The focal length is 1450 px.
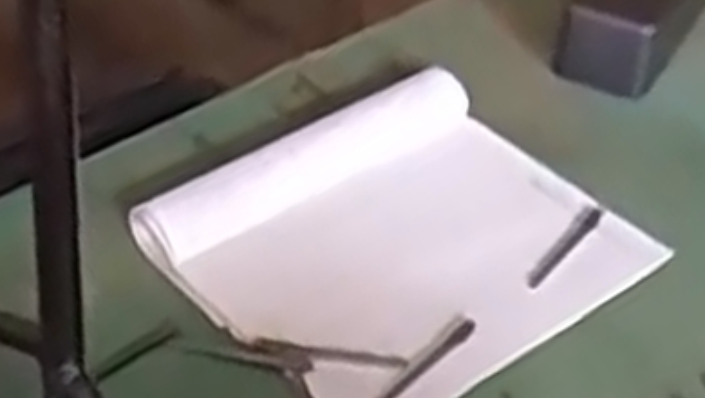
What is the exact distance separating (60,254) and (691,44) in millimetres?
620

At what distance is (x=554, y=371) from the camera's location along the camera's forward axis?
0.652 metres

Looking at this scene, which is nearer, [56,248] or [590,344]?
[56,248]

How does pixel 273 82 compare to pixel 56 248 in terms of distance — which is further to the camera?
pixel 273 82

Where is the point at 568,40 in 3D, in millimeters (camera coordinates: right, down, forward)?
(118, -87, 809)

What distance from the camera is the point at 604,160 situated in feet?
2.569

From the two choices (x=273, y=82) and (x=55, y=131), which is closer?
(x=55, y=131)

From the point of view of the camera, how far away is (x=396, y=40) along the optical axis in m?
0.862

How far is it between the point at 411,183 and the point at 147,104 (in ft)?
0.509

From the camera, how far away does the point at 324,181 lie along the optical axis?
727 millimetres

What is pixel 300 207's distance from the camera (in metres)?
0.712

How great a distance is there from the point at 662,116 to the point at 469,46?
11.9 centimetres

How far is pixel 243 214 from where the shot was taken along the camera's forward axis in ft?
2.323

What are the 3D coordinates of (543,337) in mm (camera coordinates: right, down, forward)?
(85, 62, 668)

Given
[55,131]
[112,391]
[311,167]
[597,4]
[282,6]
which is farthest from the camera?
[282,6]

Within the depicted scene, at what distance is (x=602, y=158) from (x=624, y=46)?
0.063 m

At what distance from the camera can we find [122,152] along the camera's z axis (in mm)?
754

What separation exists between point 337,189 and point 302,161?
22mm

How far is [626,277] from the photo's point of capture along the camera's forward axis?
0.699 metres

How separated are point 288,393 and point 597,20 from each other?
292 mm

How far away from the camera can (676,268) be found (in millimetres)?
713

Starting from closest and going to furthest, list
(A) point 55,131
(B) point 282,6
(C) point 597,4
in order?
(A) point 55,131, (C) point 597,4, (B) point 282,6

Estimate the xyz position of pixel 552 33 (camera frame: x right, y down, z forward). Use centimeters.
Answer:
(11.5, -9.6, 84.5)
